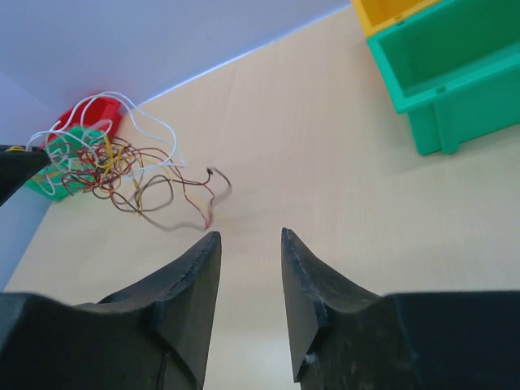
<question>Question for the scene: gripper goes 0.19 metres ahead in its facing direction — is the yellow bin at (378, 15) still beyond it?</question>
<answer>Yes.</answer>
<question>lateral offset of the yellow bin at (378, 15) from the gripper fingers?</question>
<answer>Should be 15.5 centimetres right.</answer>
